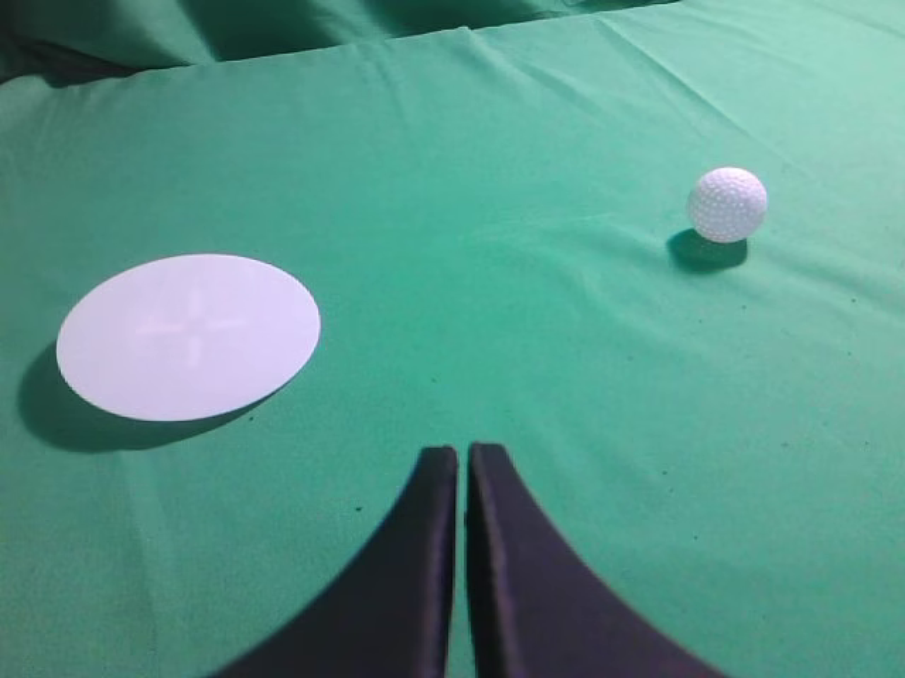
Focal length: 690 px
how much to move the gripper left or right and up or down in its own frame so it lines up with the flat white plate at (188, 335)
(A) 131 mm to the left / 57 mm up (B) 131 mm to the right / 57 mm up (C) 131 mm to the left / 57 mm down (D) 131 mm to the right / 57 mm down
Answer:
C
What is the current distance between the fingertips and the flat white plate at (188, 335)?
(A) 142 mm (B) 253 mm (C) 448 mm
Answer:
B
